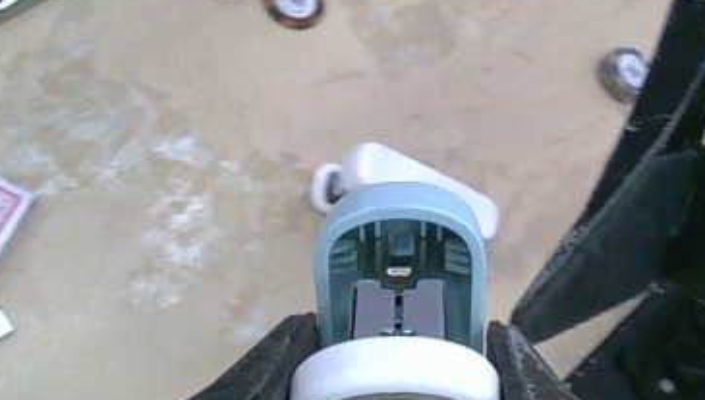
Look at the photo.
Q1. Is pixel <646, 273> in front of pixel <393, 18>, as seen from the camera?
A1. yep

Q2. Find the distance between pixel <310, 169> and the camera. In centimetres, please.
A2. 48.1 cm

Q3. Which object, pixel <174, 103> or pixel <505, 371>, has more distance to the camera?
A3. pixel <174, 103>

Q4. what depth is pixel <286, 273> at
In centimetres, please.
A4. 45.7 cm

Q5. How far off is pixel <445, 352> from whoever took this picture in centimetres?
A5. 11.0 cm

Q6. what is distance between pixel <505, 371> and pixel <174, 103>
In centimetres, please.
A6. 37.1 cm

